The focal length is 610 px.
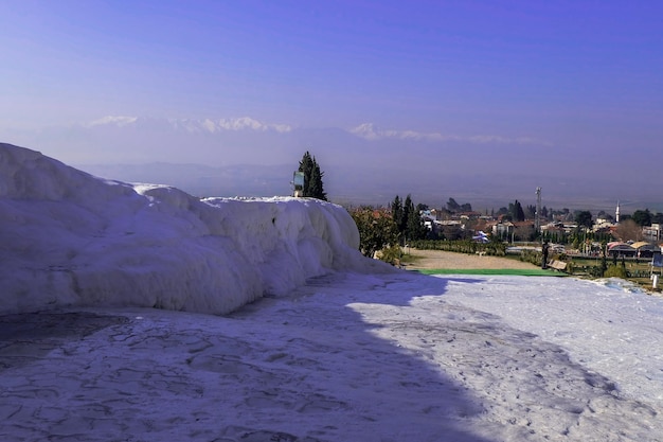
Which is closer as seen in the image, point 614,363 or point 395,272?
point 614,363

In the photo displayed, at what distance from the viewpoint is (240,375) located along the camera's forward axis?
13.0 ft

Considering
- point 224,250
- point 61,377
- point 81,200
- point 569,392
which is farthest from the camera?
point 224,250

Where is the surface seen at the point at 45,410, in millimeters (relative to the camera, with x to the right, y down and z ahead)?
(-1461, 967, 3094)

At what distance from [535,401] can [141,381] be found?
8.99 ft

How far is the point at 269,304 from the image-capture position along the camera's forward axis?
8.15m

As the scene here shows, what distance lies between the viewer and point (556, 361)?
593 cm

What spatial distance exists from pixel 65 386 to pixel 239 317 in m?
3.70

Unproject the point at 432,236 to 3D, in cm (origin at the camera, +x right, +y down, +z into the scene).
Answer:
(757, 119, 4541)

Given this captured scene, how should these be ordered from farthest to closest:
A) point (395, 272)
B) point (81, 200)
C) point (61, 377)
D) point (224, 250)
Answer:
point (395, 272) → point (224, 250) → point (81, 200) → point (61, 377)

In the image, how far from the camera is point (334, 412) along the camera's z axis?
348 centimetres

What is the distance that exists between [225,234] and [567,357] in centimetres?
503

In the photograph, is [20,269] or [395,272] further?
[395,272]

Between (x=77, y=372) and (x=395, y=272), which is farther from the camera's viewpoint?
(x=395, y=272)

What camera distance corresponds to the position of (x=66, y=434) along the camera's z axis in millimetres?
2861

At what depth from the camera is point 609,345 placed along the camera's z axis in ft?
23.1

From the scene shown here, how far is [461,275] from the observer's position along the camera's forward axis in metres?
16.3

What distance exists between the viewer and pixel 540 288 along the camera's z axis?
12.4 metres

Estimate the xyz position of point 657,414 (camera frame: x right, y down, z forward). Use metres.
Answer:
(2.41, 1.43, 4.48)

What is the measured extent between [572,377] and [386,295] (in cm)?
477

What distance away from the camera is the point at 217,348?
449 centimetres

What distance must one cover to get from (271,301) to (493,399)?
463 centimetres

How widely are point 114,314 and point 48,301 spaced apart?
592mm
